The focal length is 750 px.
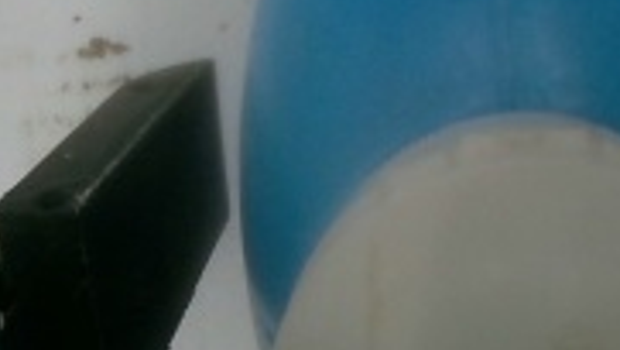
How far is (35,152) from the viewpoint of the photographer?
25.5 centimetres

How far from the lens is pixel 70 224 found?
74 millimetres

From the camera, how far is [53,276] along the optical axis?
2.99 inches

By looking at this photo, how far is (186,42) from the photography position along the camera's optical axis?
23.7 cm

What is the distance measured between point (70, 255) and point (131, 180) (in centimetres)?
1.1

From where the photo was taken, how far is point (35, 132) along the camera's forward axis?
0.254 m

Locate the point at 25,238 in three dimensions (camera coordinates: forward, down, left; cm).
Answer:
(7.4, 0.6, 2.6)

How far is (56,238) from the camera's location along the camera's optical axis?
0.074m

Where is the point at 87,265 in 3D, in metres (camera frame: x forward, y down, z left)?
(0.075, 0.008, 0.021)

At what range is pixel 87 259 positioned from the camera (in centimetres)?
7.5

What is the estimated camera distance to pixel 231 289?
254 mm

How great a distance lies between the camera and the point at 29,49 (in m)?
0.248

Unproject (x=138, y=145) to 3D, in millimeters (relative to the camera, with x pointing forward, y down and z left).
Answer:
(84, -3, 18)
